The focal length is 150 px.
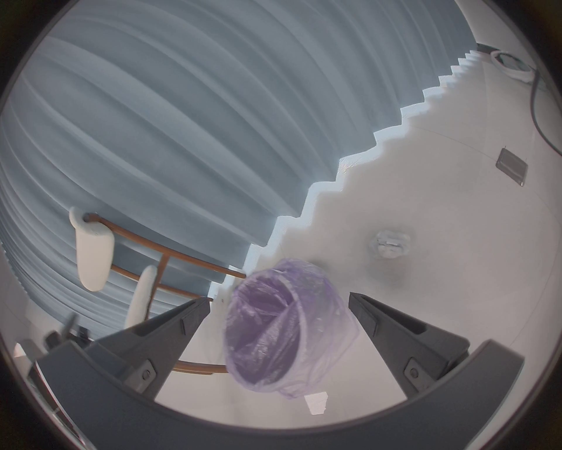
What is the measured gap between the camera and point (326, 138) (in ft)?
1.611

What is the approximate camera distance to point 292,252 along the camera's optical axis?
575mm

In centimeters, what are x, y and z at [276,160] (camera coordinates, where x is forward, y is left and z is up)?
(52.7, 1.3, 23.5)

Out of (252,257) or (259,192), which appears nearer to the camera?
(259,192)

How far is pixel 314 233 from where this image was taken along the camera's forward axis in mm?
544

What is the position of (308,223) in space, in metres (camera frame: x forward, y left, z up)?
(0.581, -0.112, 0.007)

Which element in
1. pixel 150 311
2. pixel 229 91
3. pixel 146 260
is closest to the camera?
pixel 229 91

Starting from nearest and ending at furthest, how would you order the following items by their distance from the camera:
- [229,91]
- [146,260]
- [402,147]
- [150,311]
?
[229,91], [402,147], [146,260], [150,311]

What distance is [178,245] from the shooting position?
551mm

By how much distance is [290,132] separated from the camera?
45.4 cm

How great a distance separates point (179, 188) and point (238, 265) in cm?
44.7

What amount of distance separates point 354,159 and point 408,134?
25.9cm

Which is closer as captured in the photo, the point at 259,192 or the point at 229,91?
the point at 229,91

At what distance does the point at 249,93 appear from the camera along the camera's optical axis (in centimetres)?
34.8

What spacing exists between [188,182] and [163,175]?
8.5cm

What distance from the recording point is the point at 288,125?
0.436 metres

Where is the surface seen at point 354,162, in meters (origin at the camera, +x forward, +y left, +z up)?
(0.568, -0.310, 0.263)

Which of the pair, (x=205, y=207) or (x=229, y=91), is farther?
(x=205, y=207)

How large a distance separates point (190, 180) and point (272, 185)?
0.918 ft

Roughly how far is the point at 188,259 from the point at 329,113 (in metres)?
0.769

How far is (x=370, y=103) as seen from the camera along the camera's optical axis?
1.404ft

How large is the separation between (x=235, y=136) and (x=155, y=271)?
0.526 meters

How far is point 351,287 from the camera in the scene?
376 mm
